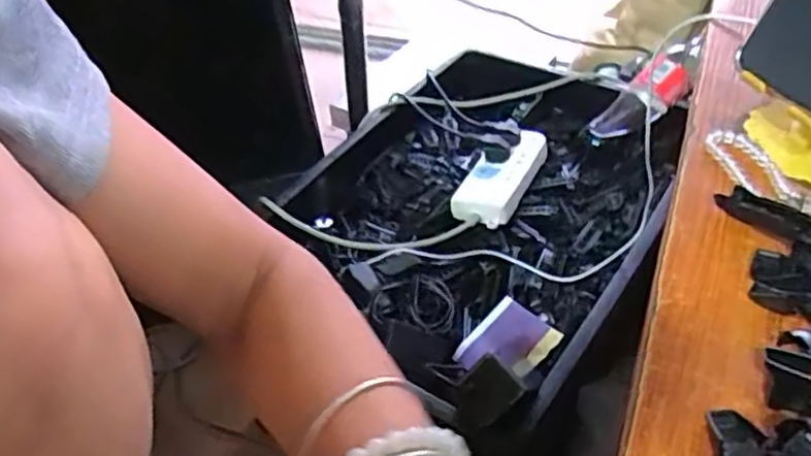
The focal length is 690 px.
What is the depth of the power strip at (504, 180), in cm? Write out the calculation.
Edges: (531, 130), (467, 221)
Actual span ≈ 14.6 cm
Span in pixels = √((531 - 467)² + (221 - 130)²) = 111 px
Depth = focal length × actual span / span in pixels = 690 × 14.6 / 111 = 90.8 cm
